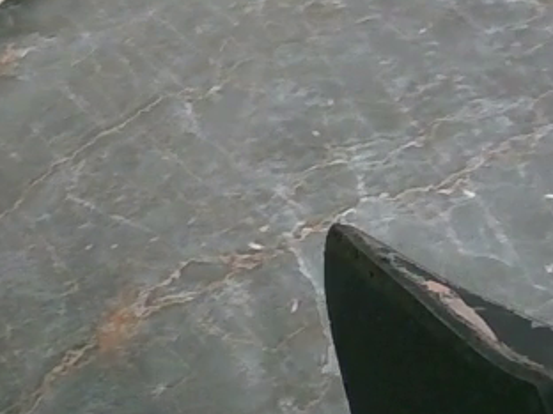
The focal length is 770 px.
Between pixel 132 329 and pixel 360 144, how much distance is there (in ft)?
0.347

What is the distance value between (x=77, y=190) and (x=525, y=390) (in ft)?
0.564

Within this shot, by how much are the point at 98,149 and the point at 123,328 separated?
61 millimetres

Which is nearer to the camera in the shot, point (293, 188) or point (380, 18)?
point (293, 188)

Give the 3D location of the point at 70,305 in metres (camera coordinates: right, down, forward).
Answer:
(-0.059, 0.029, 0.215)

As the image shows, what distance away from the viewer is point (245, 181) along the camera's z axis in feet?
0.830

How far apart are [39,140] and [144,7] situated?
7.1cm

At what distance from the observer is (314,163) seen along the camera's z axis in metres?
0.265

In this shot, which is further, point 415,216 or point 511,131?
point 511,131

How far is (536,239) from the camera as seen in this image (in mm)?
274

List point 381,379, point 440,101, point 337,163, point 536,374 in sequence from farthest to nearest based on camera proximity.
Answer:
point 440,101 > point 337,163 > point 381,379 > point 536,374

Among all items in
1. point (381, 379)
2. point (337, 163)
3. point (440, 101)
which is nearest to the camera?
point (381, 379)

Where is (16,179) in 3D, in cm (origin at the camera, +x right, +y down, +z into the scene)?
(-8.1, -0.8, 22.9)

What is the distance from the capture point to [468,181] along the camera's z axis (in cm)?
27.9

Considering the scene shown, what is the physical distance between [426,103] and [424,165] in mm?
28

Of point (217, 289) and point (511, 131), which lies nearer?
point (217, 289)

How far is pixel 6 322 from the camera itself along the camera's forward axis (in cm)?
20.7

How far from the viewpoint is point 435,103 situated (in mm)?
293

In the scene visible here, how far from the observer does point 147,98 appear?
258 mm

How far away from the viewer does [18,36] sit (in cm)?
25.6

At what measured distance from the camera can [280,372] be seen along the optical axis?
22.5cm

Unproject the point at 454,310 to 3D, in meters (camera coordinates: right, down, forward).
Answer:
(0.023, 0.013, 0.110)

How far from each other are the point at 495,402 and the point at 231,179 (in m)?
0.166
